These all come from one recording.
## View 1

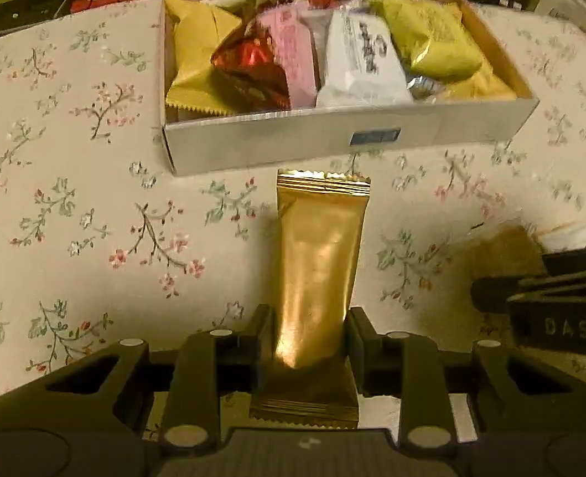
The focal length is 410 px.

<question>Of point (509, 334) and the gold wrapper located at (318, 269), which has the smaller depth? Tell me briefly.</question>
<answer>The gold wrapper located at (318, 269), it seems.</answer>
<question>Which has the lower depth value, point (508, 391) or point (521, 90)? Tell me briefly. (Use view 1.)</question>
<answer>point (508, 391)</answer>
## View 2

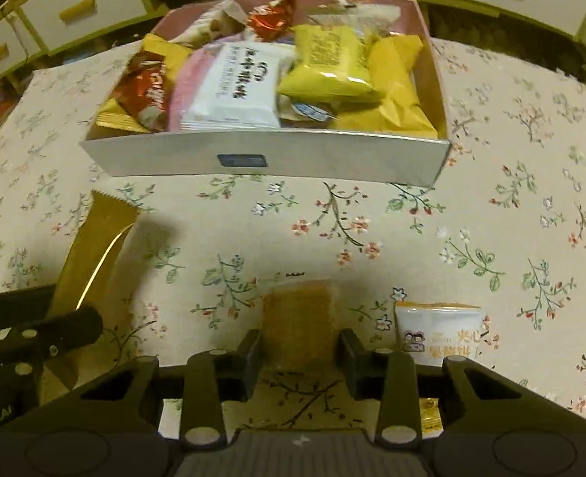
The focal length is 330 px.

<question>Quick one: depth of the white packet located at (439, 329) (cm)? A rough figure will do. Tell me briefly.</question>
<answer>About 16 cm.</answer>
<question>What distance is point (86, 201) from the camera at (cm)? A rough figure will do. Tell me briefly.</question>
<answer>Around 23 cm.</answer>
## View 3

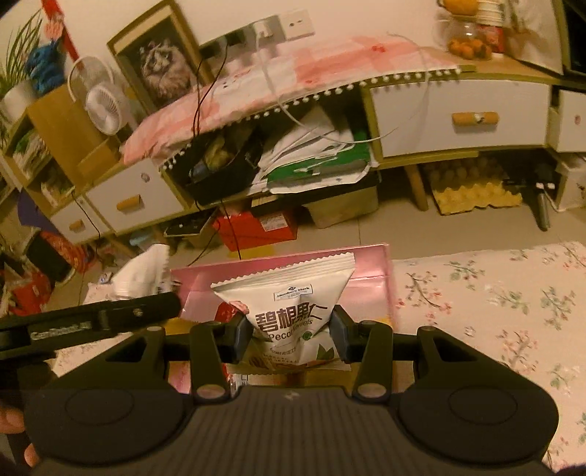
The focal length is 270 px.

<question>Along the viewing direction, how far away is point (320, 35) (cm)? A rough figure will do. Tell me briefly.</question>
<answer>That's 60 cm.</answer>
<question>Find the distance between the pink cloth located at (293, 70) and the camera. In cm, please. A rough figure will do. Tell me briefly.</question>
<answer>The depth is 50 cm.</answer>
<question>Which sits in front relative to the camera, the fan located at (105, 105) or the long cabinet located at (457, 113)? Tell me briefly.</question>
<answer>The long cabinet is closer.</answer>
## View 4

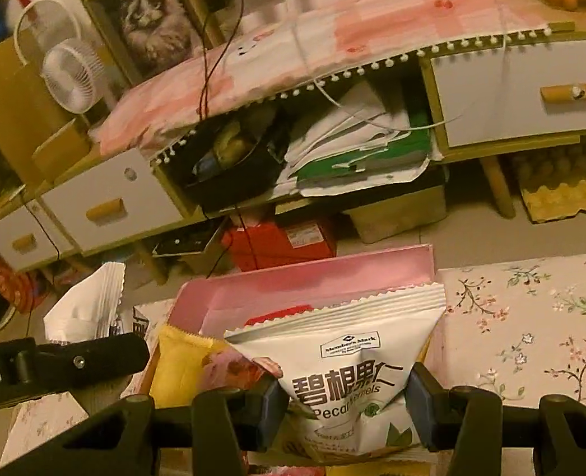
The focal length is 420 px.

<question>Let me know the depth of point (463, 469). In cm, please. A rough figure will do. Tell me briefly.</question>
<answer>The depth is 6 cm.</answer>
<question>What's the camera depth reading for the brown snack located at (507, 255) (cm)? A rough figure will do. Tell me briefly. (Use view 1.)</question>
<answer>Around 24 cm.</answer>
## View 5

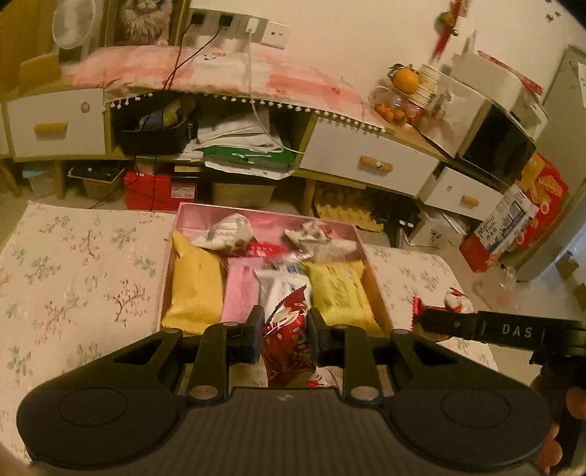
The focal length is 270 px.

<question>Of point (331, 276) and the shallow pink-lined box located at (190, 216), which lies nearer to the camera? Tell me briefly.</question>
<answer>Point (331, 276).</answer>
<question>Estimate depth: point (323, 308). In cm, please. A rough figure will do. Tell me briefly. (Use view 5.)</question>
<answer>27 cm, roughly.</answer>
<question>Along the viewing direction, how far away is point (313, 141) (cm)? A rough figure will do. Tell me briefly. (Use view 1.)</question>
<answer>It's roughly 24 cm from the lens.</answer>
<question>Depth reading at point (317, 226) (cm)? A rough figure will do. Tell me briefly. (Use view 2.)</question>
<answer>The camera is 20 cm from point (317, 226).</answer>
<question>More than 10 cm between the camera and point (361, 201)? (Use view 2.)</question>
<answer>yes</answer>
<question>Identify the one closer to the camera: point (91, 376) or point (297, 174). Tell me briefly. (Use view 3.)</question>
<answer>Going with point (91, 376).</answer>
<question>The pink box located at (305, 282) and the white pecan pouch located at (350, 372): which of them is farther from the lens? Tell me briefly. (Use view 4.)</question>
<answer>The pink box is more distant.</answer>
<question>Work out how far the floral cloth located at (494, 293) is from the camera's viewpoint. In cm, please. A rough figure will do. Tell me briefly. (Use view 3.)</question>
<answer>Roughly 20 cm from the viewpoint.</answer>
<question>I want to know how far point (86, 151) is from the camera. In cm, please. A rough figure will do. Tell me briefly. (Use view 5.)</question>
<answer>Around 58 cm.</answer>
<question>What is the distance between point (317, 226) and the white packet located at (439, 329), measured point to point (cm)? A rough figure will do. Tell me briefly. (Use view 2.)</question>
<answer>Close to 9 cm.</answer>
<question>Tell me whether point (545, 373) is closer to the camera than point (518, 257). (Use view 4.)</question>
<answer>yes</answer>
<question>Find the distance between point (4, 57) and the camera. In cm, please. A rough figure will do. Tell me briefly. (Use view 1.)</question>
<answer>That's 28 cm.</answer>
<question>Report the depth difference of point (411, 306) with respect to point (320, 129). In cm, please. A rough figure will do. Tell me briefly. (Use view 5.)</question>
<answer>Roughly -29 cm.</answer>
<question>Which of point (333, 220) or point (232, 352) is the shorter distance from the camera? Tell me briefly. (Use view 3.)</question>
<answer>Point (232, 352) is nearer.</answer>
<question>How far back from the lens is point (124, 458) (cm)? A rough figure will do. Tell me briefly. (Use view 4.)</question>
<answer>Roughly 6 cm.</answer>
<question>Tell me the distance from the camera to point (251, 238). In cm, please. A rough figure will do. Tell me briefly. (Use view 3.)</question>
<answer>81 cm or so.</answer>
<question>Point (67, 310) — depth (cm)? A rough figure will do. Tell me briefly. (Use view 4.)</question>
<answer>It's 17 cm away.</answer>
